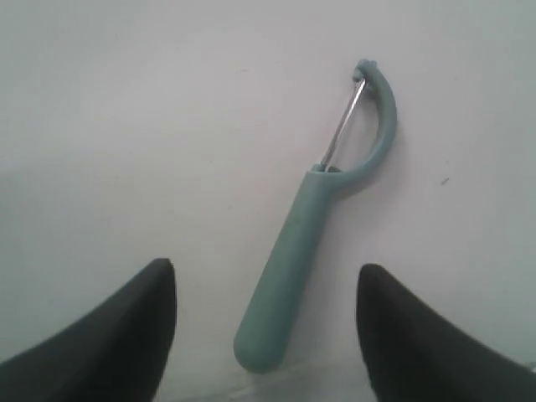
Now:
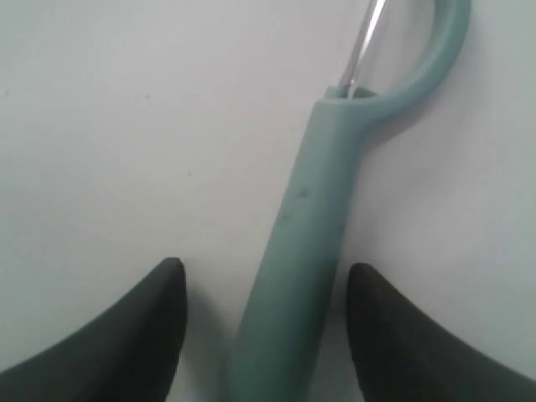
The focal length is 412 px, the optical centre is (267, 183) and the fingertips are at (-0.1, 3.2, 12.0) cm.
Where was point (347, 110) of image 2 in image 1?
[324, 178]
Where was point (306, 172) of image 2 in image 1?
[298, 206]
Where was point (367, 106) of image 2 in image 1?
[336, 177]
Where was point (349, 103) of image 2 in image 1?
[325, 174]
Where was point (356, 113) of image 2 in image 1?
[329, 180]
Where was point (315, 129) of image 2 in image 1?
[305, 185]
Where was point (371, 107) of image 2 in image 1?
[338, 178]
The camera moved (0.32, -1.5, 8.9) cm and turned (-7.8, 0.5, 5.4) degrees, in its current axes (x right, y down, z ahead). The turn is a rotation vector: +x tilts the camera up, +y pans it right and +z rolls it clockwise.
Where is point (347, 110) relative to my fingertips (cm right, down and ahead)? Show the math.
In image 1: (324, 178)
Lens distortion: small
Corrected for the turn = (324, 178) rotated by (7.8, -0.5, -5.4) degrees = (318, 116)
Parallax in x = 318 - 347 = -29 px
Pixels from centre = 318 - 267 = 51 px
Depth = (focal length × move right - pixels from centre × move ahead) / parallax = (412 × 0.32 - 51 × 8.9) / (-29) = (131.84 - 453.9) / (-29) = -322.06 / (-29) = 11.1 cm
Right of the camera = (x - centre x) × depth / focal length = (347 - 267) × 11.1 / 412 = 2.2 cm
Down from the camera = (y - centre y) × depth / focal length = (110 - 183) × 11.1 / 412 = -2.0 cm
From the fingertips = (right, down, depth) - fingertips = (2.2, -2.0, 11.1) - (-0.1, 3.2, 12.0) = (2.3, -5.2, -0.9) cm
Between the fingers? no
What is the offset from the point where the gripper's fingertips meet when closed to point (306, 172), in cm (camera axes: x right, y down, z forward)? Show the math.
In image 1: (298, 206)
Lens distortion: small
Corrected for the turn = (298, 206) rotated by (7.8, -0.5, -5.4) degrees = (294, 147)
Parallax in y = 147 - 172 = -25 px
Pixels from centre = 147 - 183 = -36 px
Depth = (focal length × move down - pixels from centre × move ahead) / parallax = (412 × (-1.5) - (-36) × 8.9) / (-25) = (-618 - (-320.4)) / (-25) = -297.6 / (-25) = 11.9 cm
Right of the camera = (x - centre x) × depth / focal length = (306 - 267) × 11.9 / 412 = 1.1 cm
Down from the camera = (y - centre y) × depth / focal length = (172 - 183) × 11.9 / 412 = -0.3 cm
From the fingertips = (right, down, depth) - fingertips = (1.1, -0.3, 11.9) - (-0.1, 3.2, 12.0) = (1.2, -3.5, -0.1) cm
Between the fingers? no
